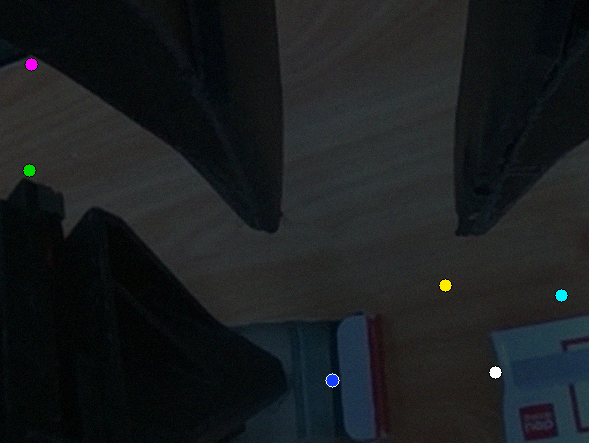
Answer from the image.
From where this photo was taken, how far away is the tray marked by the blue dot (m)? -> Somewhere near 0.289 m.
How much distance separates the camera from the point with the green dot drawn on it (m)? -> It's about 0.338 m away.
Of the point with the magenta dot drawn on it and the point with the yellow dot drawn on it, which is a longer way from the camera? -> The point with the magenta dot drawn on it is more distant.
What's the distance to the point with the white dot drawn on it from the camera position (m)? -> Somewhere near 0.279 m.
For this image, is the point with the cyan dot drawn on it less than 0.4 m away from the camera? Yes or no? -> Yes.
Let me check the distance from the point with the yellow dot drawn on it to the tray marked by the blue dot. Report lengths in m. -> Estimated: 0.045 m.
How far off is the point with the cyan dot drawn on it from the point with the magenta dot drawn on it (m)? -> I'd say 0.197 m.
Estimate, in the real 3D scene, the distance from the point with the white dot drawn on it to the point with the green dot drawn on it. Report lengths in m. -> I'd say 0.174 m.
